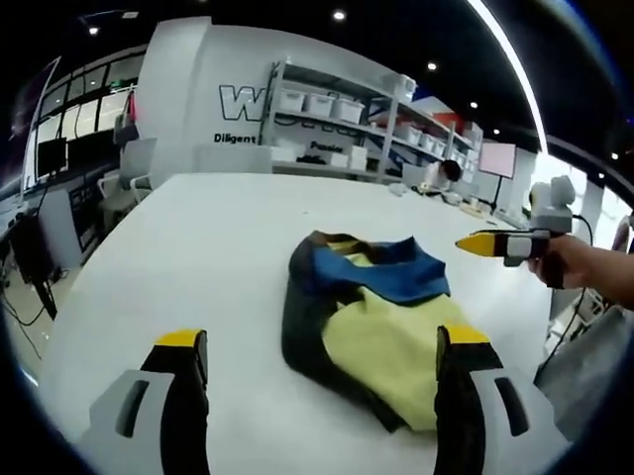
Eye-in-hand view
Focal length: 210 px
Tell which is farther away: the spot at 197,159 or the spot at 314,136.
spot at 314,136

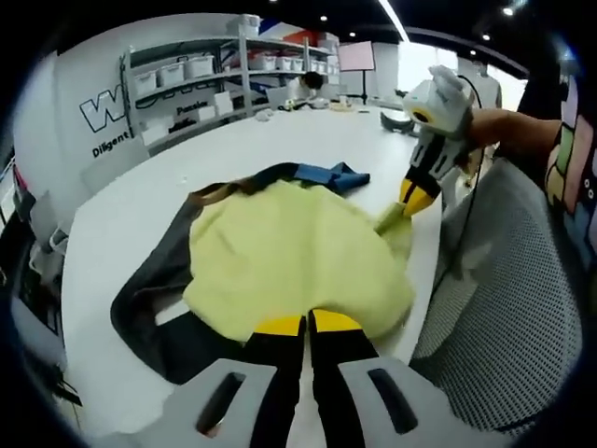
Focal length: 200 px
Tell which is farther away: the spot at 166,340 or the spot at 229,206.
spot at 229,206

